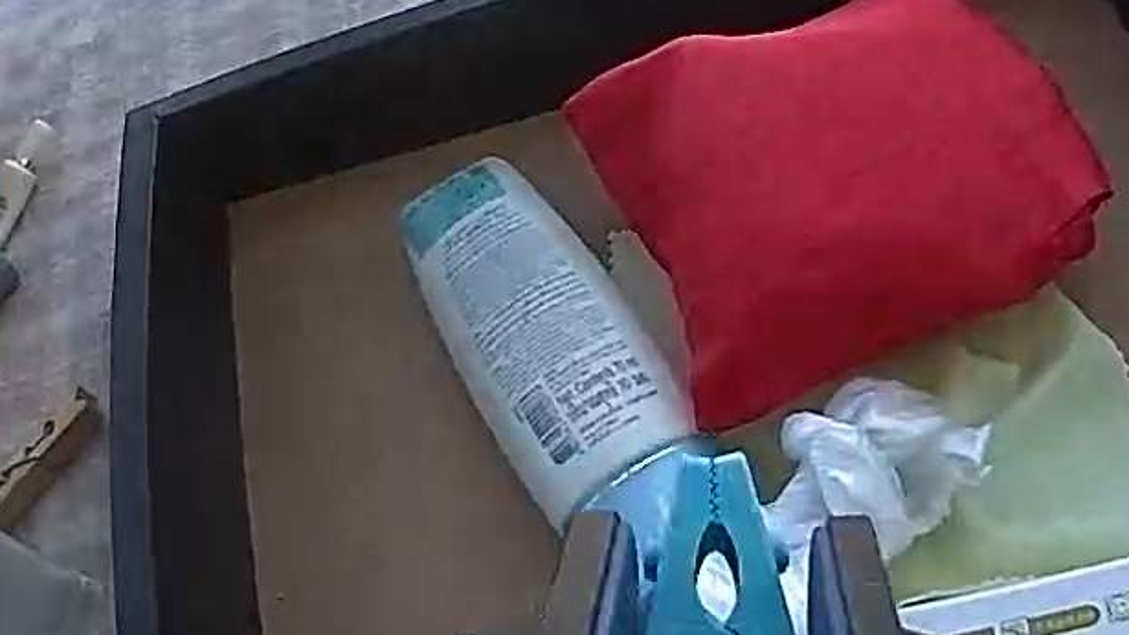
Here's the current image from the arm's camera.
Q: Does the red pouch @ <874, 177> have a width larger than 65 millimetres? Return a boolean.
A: true
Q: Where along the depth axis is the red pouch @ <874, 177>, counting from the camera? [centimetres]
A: 26.4 centimetres
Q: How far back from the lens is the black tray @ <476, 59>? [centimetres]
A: 32.1 centimetres
